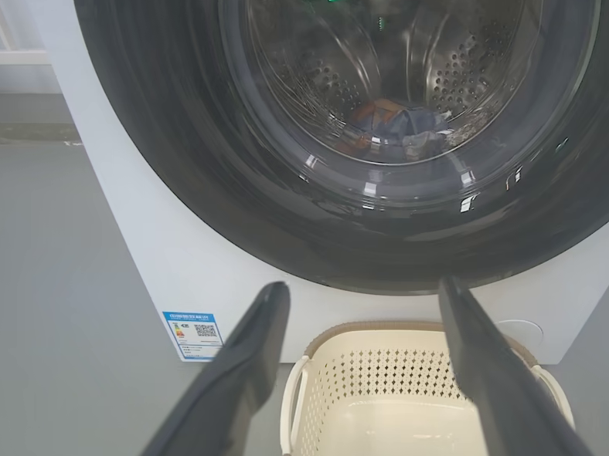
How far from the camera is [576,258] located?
0.39 meters

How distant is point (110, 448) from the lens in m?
0.52

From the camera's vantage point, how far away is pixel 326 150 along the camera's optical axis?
1.232 feet

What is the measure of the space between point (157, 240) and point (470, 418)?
0.47 m

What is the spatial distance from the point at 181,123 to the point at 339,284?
0.21 m

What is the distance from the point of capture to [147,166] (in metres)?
0.39

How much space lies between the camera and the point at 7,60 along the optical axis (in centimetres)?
106.3

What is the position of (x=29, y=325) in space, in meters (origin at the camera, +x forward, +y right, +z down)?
(0.687, -0.443, 0.159)

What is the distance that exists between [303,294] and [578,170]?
327mm

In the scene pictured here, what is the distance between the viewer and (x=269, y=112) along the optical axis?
0.36 metres

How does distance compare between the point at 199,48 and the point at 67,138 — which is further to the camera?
the point at 67,138

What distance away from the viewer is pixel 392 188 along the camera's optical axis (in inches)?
14.49

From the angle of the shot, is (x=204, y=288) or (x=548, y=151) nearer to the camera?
(x=548, y=151)

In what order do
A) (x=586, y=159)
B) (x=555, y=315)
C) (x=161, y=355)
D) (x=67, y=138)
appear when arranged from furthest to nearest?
1. (x=67, y=138)
2. (x=161, y=355)
3. (x=555, y=315)
4. (x=586, y=159)

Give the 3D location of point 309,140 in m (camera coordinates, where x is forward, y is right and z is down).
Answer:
(0.374, 0.006, -0.086)

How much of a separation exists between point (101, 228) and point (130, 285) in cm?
17.8

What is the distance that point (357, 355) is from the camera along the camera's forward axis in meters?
0.49

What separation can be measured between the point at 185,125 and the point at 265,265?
0.601 feet

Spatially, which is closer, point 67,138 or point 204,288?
point 204,288

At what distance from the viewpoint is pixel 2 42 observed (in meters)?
1.04

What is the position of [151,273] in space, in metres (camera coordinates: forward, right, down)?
(0.479, -0.175, 0.054)

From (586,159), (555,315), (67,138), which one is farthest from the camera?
(67,138)

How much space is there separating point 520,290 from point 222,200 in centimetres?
36.3
